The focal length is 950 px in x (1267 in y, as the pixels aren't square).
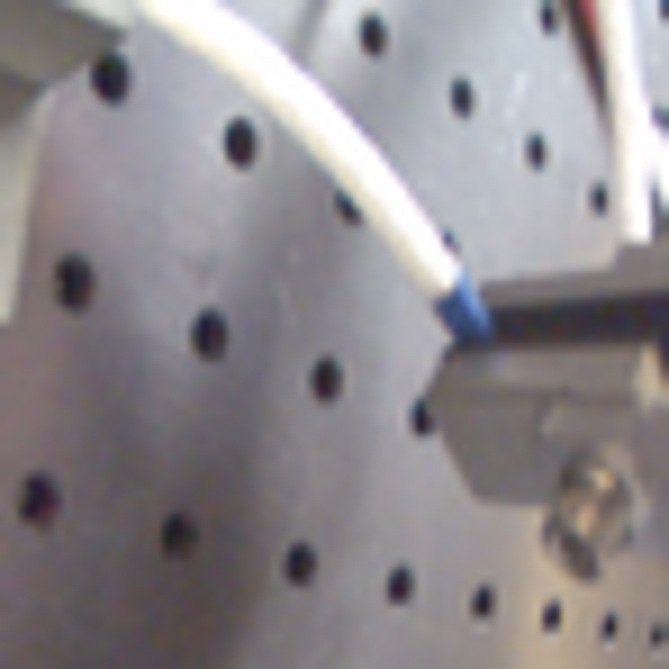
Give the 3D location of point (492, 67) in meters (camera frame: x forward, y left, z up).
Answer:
(0.192, -0.033, 0.041)

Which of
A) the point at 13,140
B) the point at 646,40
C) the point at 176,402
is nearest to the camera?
the point at 13,140

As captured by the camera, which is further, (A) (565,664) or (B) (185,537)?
(A) (565,664)

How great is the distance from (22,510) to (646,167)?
0.523ft

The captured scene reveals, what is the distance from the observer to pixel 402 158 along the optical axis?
0.576 feet

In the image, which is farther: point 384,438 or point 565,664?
point 565,664

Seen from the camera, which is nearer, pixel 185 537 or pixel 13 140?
pixel 13 140

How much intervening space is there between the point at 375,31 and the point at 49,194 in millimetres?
71

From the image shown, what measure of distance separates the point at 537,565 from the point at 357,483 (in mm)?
55

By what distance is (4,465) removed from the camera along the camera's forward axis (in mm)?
127

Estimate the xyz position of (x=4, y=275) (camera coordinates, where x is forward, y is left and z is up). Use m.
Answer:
(0.122, 0.044, 0.006)

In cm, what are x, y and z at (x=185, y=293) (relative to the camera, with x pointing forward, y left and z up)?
(14.6, 2.3, 0.5)

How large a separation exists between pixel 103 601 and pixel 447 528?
0.073 m

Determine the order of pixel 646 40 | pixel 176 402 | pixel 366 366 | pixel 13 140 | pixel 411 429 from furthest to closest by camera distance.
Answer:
pixel 646 40
pixel 411 429
pixel 366 366
pixel 176 402
pixel 13 140

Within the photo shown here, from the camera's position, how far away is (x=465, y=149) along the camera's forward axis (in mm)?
186

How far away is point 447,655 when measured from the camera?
0.602 ft

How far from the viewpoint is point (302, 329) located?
0.160 m

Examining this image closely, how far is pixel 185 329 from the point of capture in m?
0.146

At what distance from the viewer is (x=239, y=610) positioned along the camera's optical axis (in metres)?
0.152

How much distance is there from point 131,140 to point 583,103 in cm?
11.5

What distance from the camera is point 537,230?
201mm

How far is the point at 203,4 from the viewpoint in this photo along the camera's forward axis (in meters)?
0.127

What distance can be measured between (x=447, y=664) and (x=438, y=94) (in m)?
0.084
